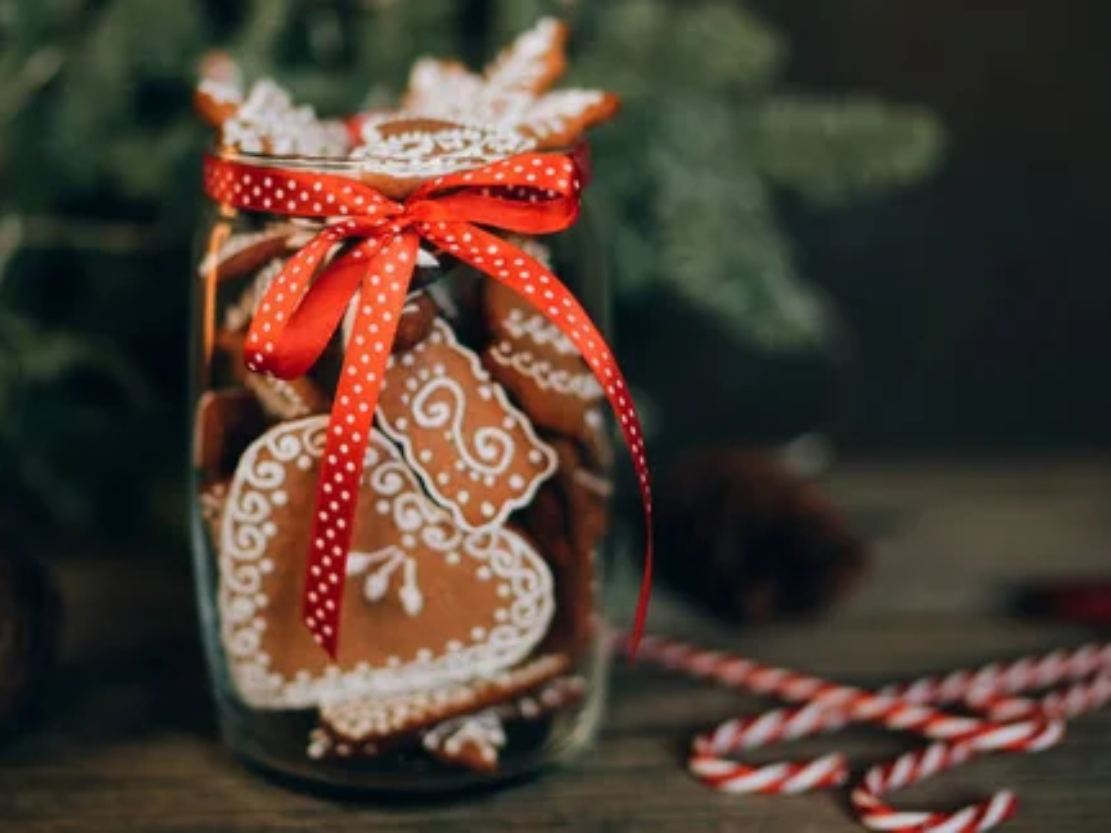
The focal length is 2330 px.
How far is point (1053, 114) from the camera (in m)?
0.835
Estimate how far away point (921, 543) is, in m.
0.762
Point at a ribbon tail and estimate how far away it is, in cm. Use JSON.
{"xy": [579, 335], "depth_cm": 55.3}
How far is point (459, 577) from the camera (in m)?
0.565
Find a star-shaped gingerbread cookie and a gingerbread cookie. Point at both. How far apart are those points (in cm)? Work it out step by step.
Star-shaped gingerbread cookie: pixel (513, 91), depth ≈ 59.3 cm
Gingerbread cookie: pixel (387, 592), depth ≈ 56.4 cm
Difference in the image plane ≈ 12.8 cm
Depth difference = 59.3 - 56.4 = 2.9 cm
Total distance = √(difference in the image plane² + depth difference²) = √(12.8² + 2.9²) = 13.1 cm
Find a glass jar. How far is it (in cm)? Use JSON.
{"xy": [420, 523], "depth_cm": 56.3}
